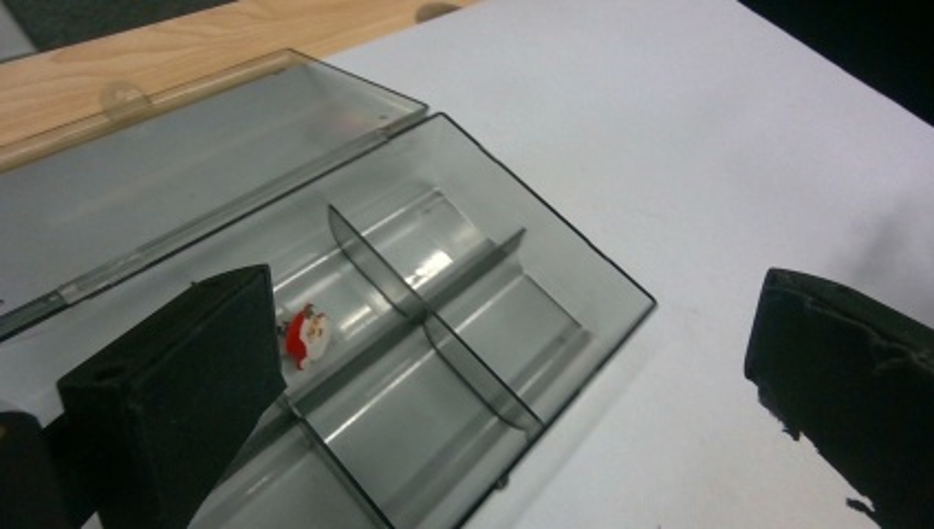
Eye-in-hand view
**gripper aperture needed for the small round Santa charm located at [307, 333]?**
approx. 18 millimeters

